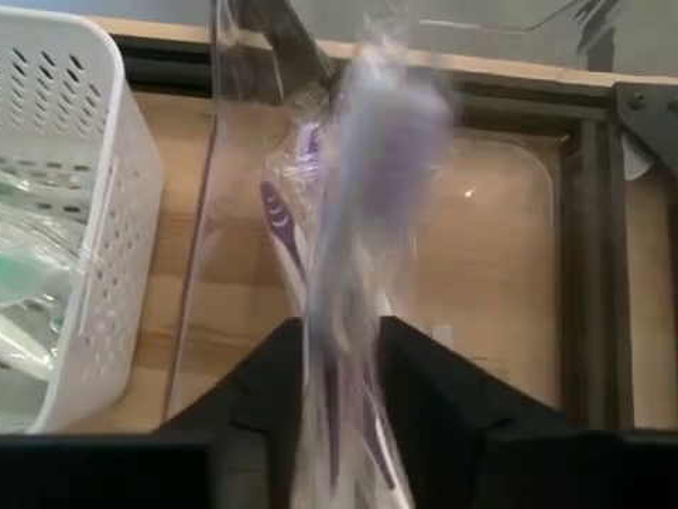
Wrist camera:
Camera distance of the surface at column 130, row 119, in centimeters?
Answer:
From the viewpoint of this photo, the surface at column 130, row 119 is 15.8 centimeters away.
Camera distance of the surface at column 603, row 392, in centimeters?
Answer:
From the viewpoint of this photo, the surface at column 603, row 392 is 21.1 centimeters away.
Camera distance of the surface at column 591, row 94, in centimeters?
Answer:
From the viewpoint of this photo, the surface at column 591, row 94 is 23.4 centimeters away.
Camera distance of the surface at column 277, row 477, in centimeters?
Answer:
From the viewpoint of this photo, the surface at column 277, row 477 is 6.3 centimeters away.
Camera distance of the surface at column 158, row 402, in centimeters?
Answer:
From the viewpoint of this photo, the surface at column 158, row 402 is 20.6 centimeters away.
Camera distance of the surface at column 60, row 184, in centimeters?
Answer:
From the viewpoint of this photo, the surface at column 60, row 184 is 22.0 centimeters away.
